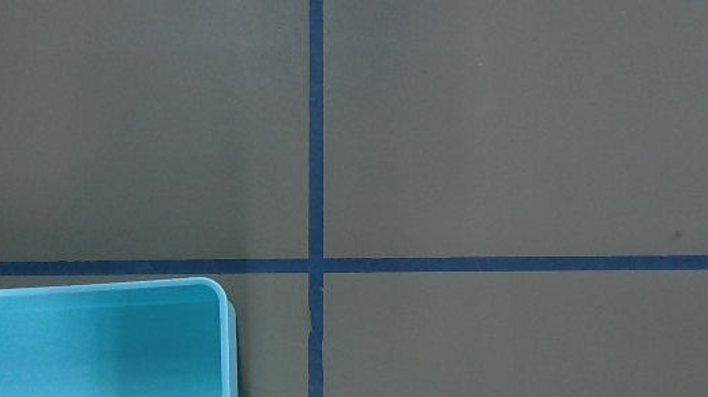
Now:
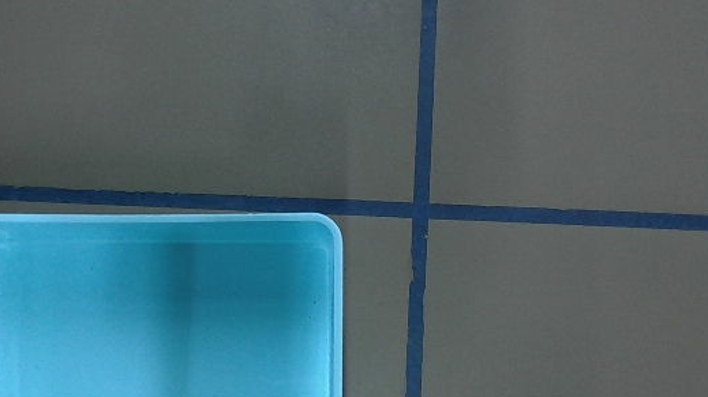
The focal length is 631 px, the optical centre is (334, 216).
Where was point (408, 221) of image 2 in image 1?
[305, 276]
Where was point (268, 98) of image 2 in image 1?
[171, 169]
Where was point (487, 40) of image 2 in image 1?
[369, 109]
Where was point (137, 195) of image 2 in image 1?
[49, 265]
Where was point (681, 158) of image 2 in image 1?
[545, 207]
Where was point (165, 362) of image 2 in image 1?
out of view
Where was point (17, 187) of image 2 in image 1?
out of view
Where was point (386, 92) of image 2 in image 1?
[280, 158]
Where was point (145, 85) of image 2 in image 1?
[55, 161]
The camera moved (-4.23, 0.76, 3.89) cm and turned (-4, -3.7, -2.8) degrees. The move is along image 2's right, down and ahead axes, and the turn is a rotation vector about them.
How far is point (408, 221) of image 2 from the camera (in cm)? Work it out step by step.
Same point in image 1: (305, 276)
Lens distortion: small
With the camera's turn undone = (305, 276) rotated by (4, 3.7, 2.8) degrees = (344, 231)
Disparity in x = 344 − 408 = -64 px
Pixels from centre = 344 − 334 = 10 px
Depth = (focal length × move right − pixels from centre × move ahead) / disparity = (631 × (-4.23) − 10 × 3.89) / (-64) = (-2669.13 − 38.9) / (-64) = -2708.03 / (-64) = 42.3 cm
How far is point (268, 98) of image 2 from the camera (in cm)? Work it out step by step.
Same point in image 1: (171, 169)
Lens distortion: small
With the camera's turn undone = (171, 169) rotated by (4, 3.7, 2.8) degrees = (216, 119)
Disparity in x = 216 − 268 = -52 px
Pixels from centre = 216 − 334 = -118 px
Depth = (focal length × move right − pixels from centre × move ahead) / disparity = (631 × (-4.23) − (-118) × 3.89) / (-52) = (-2669.13 − (-459.02)) / (-52) = -2210.11 / (-52) = 42.5 cm
